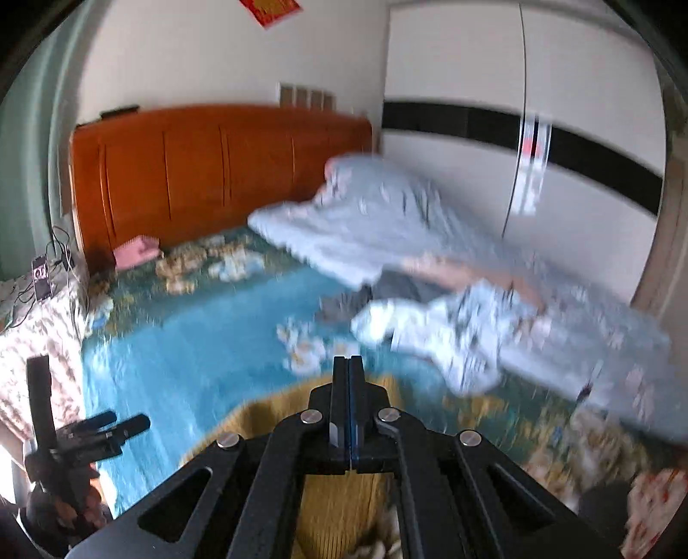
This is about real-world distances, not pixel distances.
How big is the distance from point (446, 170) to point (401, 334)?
1.525 metres

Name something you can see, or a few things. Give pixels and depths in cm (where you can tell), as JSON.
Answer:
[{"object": "pale patterned garment", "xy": [455, 326], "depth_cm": 50.9}, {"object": "yellow knit sweater", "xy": [274, 412]}]

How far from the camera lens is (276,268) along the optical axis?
86.2cm

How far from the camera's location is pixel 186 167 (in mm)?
861

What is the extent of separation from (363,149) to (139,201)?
1.354m

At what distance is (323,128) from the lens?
4.234 feet

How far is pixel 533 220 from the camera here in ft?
4.211

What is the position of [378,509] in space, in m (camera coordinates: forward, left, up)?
(0.250, -0.046, -0.274)

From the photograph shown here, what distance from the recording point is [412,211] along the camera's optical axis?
0.995 m

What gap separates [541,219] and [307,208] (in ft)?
4.595

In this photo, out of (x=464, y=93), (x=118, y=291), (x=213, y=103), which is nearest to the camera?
(x=118, y=291)

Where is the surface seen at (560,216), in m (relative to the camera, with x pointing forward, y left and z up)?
(1.142, -1.328, 0.476)

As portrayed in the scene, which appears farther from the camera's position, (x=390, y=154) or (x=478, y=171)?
(x=390, y=154)

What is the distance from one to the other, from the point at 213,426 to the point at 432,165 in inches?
75.05

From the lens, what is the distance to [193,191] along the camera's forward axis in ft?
3.059

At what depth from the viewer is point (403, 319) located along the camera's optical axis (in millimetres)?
541

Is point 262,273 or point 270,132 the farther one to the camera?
point 270,132

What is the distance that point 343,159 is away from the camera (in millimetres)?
1314
